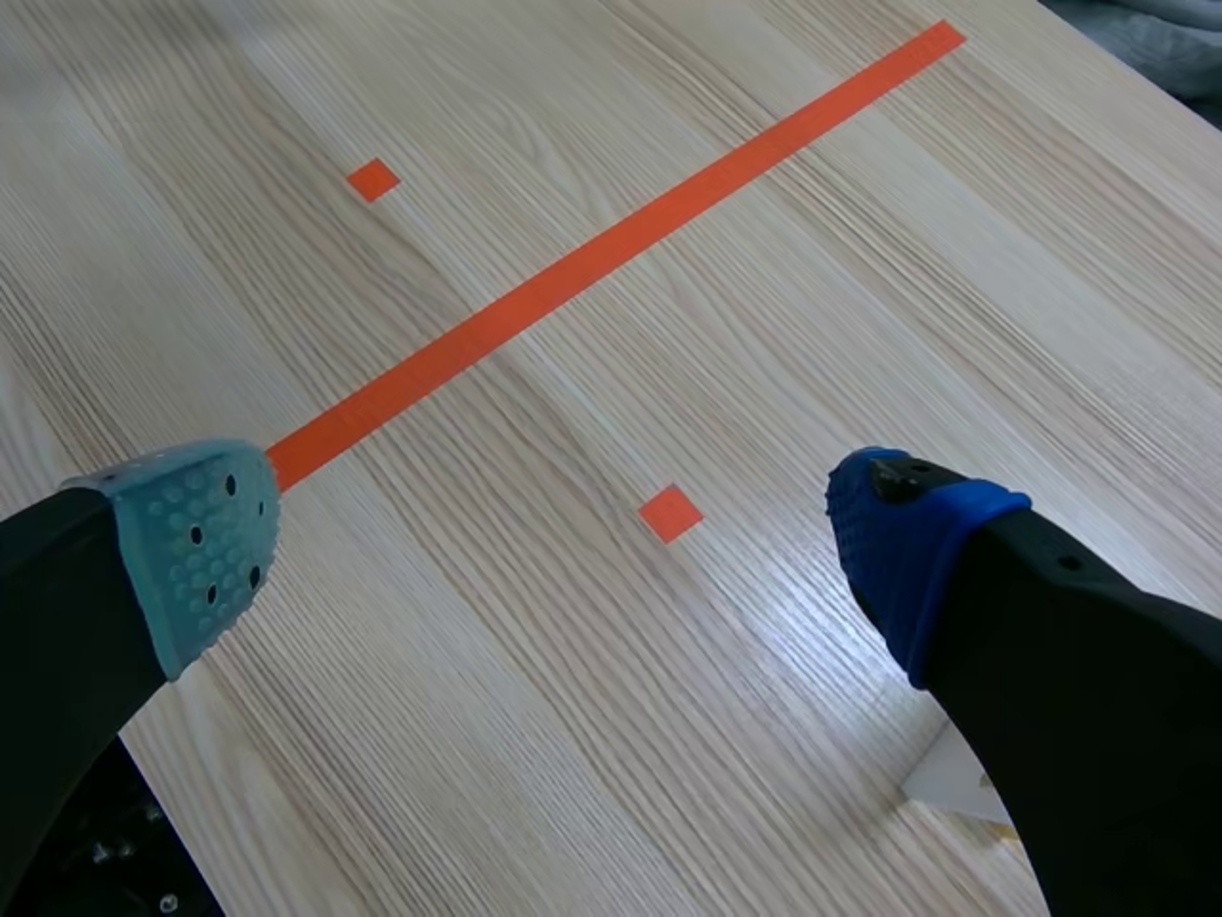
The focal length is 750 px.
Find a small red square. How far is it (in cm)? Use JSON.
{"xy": [669, 512], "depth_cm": 31.0}
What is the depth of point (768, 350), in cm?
34.2
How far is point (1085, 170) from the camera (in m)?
0.398
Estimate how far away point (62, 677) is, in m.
0.078
